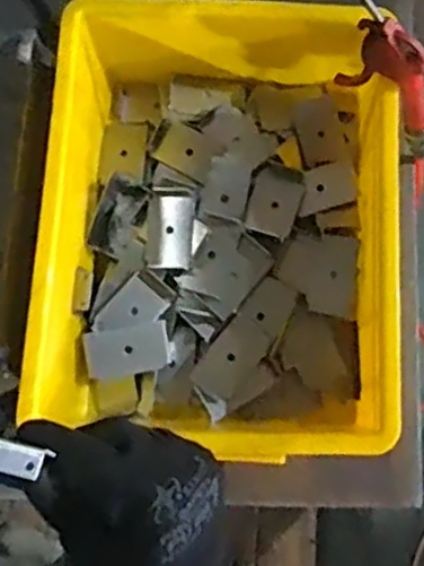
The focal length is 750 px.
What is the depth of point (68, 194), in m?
0.543
